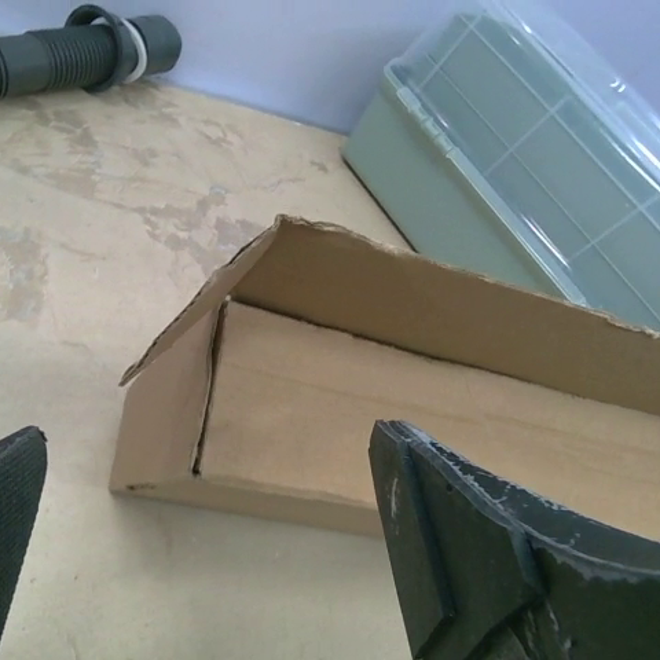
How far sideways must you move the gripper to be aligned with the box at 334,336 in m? 0.041 m to the right
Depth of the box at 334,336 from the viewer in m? 0.224 m
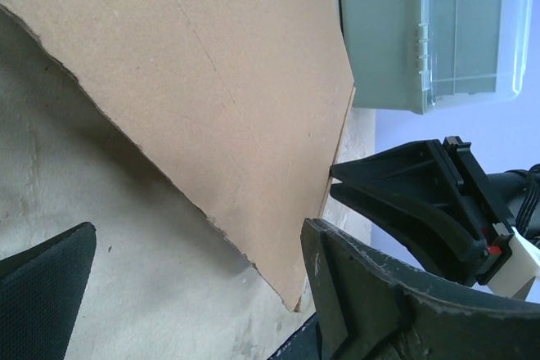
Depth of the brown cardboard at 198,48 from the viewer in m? 0.157 m
